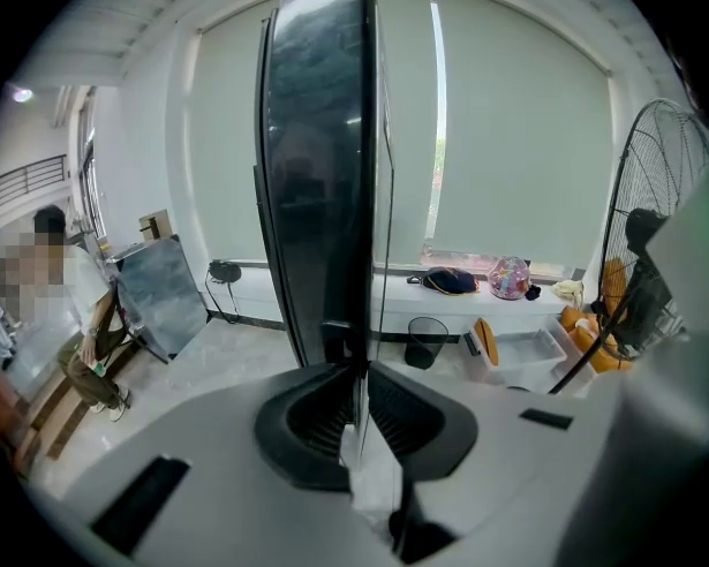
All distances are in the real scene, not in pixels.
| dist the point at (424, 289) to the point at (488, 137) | 97.8 centimetres |
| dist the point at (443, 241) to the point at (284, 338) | 124.2 centimetres |
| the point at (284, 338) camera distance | 116.6 centimetres |
